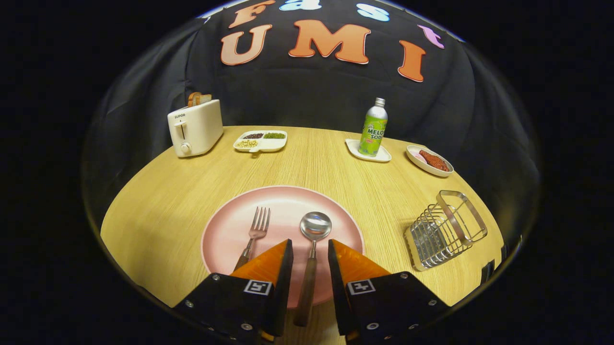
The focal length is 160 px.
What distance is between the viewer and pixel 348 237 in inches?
7.32

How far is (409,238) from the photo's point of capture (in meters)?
0.18

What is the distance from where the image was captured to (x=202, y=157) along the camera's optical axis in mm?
369

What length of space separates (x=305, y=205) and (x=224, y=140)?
42.7 cm

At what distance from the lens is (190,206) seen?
0.21m

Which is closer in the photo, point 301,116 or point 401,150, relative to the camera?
point 401,150

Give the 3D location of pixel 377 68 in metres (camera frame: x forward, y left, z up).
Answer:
(0.483, -0.298, 0.571)

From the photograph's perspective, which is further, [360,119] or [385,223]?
[360,119]

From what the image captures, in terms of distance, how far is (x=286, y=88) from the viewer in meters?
0.59

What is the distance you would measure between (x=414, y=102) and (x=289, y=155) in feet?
2.29

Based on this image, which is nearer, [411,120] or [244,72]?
[244,72]

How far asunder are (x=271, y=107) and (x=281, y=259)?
29.22 inches

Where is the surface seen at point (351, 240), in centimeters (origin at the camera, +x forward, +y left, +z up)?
(18.1, -5.1, -8.9)

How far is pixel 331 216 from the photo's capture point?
8.64 inches

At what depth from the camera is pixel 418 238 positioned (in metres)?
0.16

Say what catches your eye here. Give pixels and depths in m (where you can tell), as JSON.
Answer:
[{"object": "toaster", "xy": [194, 129], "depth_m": 0.313}, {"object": "fork", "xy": [254, 235], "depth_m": 0.182}, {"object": "wire cutlery holder", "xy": [445, 230]}, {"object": "pink plate", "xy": [226, 235], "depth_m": 0.175}, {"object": "spoon", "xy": [310, 258]}, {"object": "soda bottle", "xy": [373, 129], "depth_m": 0.374}]

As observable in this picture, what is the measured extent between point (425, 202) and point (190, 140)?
2.000ft

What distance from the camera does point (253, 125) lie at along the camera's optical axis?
28.71 inches
